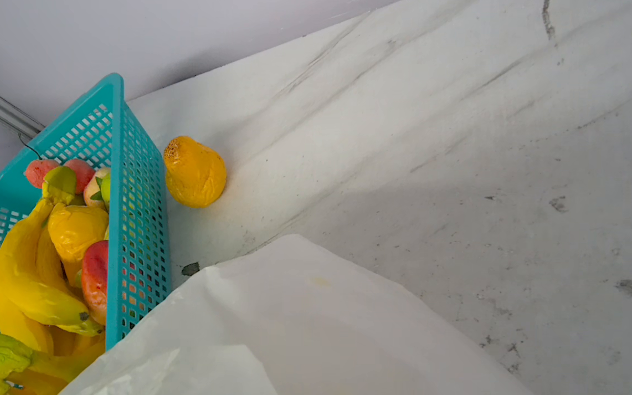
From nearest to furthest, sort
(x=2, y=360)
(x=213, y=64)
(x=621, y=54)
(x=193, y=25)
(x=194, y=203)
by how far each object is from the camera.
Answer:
1. (x=2, y=360)
2. (x=621, y=54)
3. (x=194, y=203)
4. (x=193, y=25)
5. (x=213, y=64)

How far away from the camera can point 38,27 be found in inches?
19.49

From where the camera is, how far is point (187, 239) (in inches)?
15.30

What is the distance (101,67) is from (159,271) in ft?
1.268

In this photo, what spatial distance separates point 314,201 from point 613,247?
19.7cm

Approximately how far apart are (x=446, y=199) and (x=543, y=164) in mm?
61

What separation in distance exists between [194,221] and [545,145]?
311 millimetres

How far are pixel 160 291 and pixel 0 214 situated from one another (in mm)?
291

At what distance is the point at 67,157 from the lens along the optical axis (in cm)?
45.0

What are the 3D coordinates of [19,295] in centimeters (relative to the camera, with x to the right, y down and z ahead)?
(-27.3, 8.4, 29.4)

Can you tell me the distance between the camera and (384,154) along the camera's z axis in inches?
13.36

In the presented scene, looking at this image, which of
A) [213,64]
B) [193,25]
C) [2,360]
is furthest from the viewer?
[213,64]

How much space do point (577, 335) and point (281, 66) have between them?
35.3 centimetres

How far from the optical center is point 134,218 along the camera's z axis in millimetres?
334

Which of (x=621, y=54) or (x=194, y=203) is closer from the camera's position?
(x=621, y=54)

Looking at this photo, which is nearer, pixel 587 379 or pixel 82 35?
pixel 587 379

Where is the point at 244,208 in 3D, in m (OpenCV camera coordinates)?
(-0.075, 0.011, 0.375)

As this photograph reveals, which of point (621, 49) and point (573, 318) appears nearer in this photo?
point (573, 318)

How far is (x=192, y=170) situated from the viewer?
0.350 meters

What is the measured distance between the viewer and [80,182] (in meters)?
0.429

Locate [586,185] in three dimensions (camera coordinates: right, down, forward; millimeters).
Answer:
(164, -5, 272)

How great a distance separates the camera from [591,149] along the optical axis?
28.0 cm

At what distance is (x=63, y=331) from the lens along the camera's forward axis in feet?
1.043
